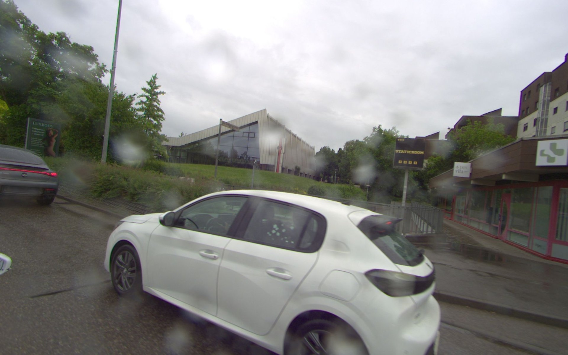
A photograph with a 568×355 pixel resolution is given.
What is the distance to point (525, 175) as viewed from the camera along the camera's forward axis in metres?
11.6

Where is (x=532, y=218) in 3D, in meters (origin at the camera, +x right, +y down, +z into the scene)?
(9.84, 1.26, 11.64)

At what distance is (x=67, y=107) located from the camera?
13.3 m

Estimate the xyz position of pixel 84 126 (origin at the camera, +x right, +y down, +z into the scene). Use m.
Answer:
(-9.62, -2.72, 14.01)

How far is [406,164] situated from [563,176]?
5.22 meters

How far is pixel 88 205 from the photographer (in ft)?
29.9

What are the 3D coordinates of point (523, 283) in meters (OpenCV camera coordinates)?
(5.23, 2.06, 6.40)

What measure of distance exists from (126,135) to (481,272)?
1556 centimetres

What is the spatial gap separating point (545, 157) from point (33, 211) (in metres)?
15.1

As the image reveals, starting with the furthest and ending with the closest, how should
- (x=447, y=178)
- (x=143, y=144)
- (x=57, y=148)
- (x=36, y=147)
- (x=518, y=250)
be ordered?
(x=143, y=144)
(x=447, y=178)
(x=57, y=148)
(x=36, y=147)
(x=518, y=250)

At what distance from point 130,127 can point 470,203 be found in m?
22.5

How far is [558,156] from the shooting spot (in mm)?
9188

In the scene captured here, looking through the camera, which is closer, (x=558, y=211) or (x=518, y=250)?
(x=558, y=211)

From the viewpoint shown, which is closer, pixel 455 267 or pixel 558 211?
pixel 455 267

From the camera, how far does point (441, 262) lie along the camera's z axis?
7.58 metres

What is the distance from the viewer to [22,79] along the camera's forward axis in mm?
18552

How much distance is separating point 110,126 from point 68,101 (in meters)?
1.95

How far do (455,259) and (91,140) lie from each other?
1638 centimetres

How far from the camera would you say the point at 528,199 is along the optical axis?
12526 mm

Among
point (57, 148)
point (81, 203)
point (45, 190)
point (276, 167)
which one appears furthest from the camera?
point (276, 167)

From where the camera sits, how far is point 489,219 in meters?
16.2

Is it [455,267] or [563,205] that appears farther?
[563,205]

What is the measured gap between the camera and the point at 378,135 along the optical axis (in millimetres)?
45205
